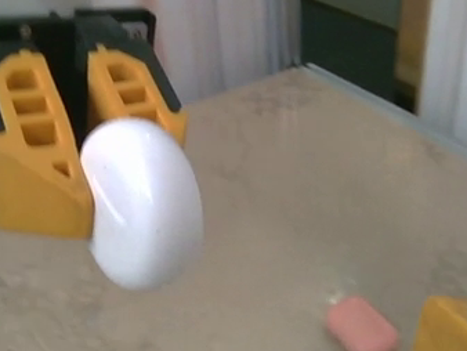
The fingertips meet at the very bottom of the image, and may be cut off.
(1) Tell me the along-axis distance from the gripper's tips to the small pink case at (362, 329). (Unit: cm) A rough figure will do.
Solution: Approximately 27 cm.
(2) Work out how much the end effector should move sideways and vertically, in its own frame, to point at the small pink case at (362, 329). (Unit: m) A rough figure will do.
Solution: It's 0.15 m to the right and 0.29 m down in the gripper's frame.
